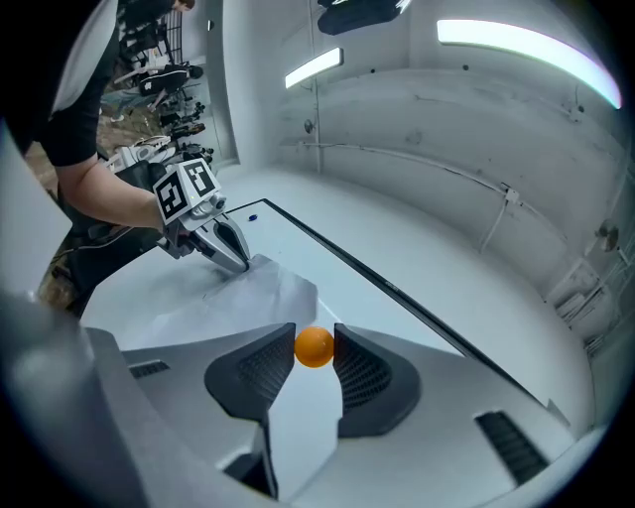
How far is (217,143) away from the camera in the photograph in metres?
4.76

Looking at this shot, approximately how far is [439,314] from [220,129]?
8.11 m

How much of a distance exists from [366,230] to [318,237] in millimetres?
809

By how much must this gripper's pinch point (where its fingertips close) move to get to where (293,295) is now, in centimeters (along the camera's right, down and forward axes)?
(-3.1, 1.0, 10.9)

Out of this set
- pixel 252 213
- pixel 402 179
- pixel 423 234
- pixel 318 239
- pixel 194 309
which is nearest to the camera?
pixel 194 309

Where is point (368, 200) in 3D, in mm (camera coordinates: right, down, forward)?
(502, -518, 1419)

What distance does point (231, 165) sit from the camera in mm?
2752

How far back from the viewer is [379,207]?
51.45 inches

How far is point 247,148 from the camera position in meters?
2.65

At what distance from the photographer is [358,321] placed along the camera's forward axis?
17.6 centimetres

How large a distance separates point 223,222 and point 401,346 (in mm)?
300

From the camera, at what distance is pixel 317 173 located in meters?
2.26

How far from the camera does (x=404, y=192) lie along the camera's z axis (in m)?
1.35

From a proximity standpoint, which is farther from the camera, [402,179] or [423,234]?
[402,179]

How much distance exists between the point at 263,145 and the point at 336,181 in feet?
7.22

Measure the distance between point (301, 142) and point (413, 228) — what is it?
2237 mm

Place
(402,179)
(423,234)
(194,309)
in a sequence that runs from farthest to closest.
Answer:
(402,179), (423,234), (194,309)

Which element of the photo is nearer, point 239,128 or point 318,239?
point 318,239

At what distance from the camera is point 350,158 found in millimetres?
1693

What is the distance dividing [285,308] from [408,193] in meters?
1.61

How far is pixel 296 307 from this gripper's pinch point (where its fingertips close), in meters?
0.10

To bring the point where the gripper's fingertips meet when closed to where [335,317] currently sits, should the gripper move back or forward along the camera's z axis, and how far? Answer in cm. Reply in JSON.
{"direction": "forward", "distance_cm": 8.0}

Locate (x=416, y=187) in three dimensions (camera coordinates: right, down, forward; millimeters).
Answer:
(936, -627, 1221)

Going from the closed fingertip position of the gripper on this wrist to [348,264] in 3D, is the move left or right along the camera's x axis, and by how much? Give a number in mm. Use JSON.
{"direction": "right", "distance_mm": 60}

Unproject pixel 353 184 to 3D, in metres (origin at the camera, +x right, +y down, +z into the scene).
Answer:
(0.453, -0.882, 1.806)

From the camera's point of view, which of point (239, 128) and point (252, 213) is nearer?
point (252, 213)

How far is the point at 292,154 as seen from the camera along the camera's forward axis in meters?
2.72
